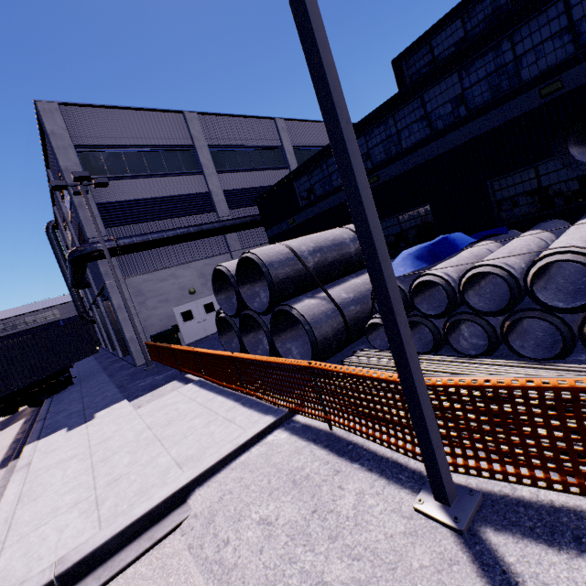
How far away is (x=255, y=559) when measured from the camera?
322cm

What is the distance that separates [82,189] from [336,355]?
48.9 feet

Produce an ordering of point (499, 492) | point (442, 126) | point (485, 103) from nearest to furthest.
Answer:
point (499, 492)
point (485, 103)
point (442, 126)

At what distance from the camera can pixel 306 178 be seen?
15.9m

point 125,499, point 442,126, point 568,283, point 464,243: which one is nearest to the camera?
point 125,499

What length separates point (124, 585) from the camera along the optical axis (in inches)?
140

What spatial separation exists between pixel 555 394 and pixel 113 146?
22.0 metres

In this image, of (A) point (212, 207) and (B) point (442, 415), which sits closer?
(B) point (442, 415)

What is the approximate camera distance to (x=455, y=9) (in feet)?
37.2

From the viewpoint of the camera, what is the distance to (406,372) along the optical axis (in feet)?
9.59

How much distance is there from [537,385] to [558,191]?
9.04 meters

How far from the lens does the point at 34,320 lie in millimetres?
49938

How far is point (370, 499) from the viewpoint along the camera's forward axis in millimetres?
3510

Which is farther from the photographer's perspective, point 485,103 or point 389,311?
point 485,103

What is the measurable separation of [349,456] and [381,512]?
1.05 metres

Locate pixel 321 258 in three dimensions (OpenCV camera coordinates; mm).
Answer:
(935, -1113, 9500)

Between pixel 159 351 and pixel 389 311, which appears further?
pixel 159 351

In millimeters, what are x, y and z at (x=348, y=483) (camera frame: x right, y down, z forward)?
(726, 2503, 3842)

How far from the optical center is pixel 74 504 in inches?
201

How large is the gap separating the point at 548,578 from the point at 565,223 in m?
9.22

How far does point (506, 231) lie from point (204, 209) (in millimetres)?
17642

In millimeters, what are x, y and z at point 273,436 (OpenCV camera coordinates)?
(-369, 2686, 5492)

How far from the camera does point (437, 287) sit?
289 inches
